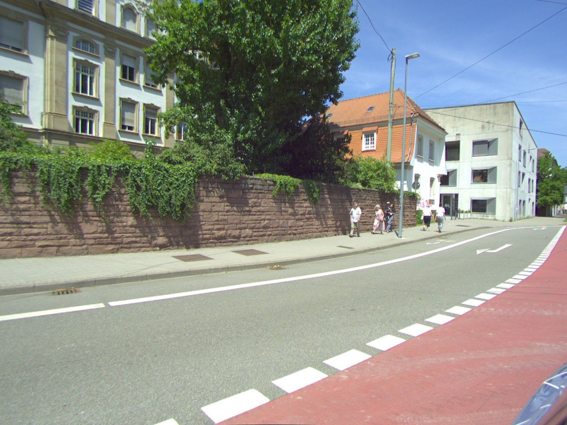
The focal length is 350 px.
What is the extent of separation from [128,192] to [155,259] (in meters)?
2.14

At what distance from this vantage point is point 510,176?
41925mm

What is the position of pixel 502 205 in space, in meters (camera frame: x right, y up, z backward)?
(25.85, 0.84, -42.43)

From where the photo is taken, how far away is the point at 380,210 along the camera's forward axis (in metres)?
18.6

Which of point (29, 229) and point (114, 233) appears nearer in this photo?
point (29, 229)

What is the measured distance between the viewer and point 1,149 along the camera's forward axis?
867 centimetres

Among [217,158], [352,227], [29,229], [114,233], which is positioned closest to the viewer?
[29,229]

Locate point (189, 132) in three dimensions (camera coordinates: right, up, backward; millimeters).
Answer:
(-4256, 3500, -15775)

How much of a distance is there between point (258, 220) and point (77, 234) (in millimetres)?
5928

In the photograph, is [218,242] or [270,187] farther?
[270,187]

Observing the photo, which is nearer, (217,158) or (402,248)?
(217,158)

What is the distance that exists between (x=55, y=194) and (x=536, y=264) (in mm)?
13049

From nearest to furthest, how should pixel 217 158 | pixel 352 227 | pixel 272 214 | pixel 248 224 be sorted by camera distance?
pixel 217 158 < pixel 248 224 < pixel 272 214 < pixel 352 227

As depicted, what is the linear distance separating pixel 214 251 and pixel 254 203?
111 inches

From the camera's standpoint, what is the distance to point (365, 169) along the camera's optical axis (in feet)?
69.0

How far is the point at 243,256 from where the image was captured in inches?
399

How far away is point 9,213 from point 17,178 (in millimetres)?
838

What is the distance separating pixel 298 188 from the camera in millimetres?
14563

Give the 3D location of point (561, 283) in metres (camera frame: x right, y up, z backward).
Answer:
(5.83, -1.43, -7.61)

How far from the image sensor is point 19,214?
27.8 feet

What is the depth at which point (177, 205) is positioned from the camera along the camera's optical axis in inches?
410

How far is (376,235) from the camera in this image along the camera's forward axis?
17.5 meters

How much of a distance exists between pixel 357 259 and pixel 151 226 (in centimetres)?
636
